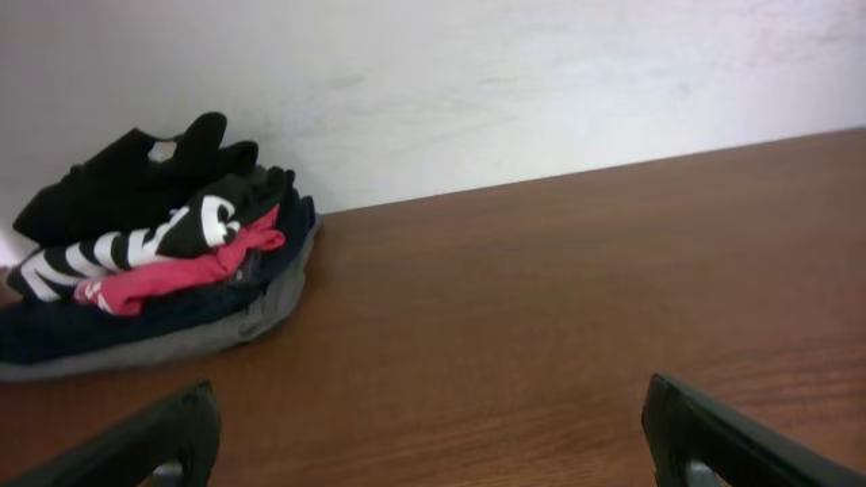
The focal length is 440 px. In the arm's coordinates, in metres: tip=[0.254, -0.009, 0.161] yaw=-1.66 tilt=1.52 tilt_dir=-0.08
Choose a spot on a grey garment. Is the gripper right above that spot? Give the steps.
Grey garment: at (194, 342)
Spot straight below the gripper: below the picture
Error right in the picture ≈ -0.229 m
Error up in the picture ≈ 0.219 m
Picture right, in the arm's axes = (cos(yaw), sin(yaw)) = (cos(-1.66), sin(-1.66)) = (-0.089, -0.996)
Picture up, in the arm's axes = (-sin(yaw), cos(yaw)) = (0.996, -0.089)
Move = error right × picture right + error up × picture up = -0.229 × (-0.089, -0.996) + 0.219 × (0.996, -0.089) = (0.239, 0.209) m
Target = tip + move = (0.254, -0.009) + (0.239, 0.209) = (0.493, 0.200) m
Distance to move = √(0.239² + 0.209²) = 0.317 m
Lined up (within 0.02 m)? 0.317 ≥ 0.02, so no
